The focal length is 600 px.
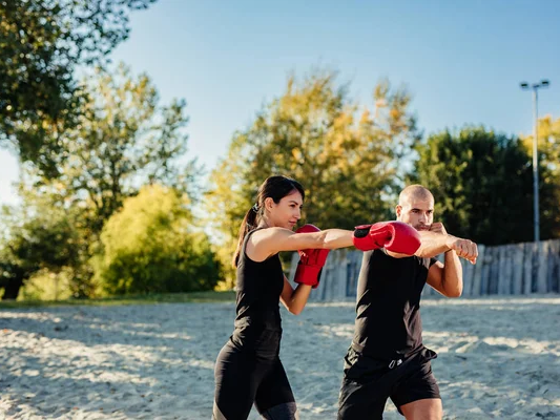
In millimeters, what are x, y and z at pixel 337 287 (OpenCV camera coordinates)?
(1594, 2130, 16616)

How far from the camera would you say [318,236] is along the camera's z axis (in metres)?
2.73

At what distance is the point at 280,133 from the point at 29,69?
1383 cm

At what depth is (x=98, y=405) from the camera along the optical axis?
6.12m

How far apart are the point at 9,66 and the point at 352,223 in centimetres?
1601

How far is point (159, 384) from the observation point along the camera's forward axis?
7005 millimetres

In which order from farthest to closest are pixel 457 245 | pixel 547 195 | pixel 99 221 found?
1. pixel 99 221
2. pixel 547 195
3. pixel 457 245

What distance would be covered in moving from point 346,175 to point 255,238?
77.1 ft

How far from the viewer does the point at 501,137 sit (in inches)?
937

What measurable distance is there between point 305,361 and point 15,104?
9.09 metres

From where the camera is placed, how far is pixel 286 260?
88.7 feet

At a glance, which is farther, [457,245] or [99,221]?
[99,221]

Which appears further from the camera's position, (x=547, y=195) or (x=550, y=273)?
(x=547, y=195)

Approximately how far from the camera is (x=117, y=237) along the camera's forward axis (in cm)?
2191

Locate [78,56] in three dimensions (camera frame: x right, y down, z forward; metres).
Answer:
(-4.72, -3.60, 14.14)

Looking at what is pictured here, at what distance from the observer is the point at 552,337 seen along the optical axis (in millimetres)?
8664

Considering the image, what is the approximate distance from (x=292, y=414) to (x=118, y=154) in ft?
97.4

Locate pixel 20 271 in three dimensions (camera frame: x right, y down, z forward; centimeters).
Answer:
(-1120, 265, 2607)

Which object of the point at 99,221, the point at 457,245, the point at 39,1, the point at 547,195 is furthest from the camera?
the point at 99,221

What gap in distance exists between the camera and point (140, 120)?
107 ft

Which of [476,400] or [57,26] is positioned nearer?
[476,400]

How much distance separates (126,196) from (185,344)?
76.4ft

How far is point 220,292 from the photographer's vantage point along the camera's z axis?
20.7 m
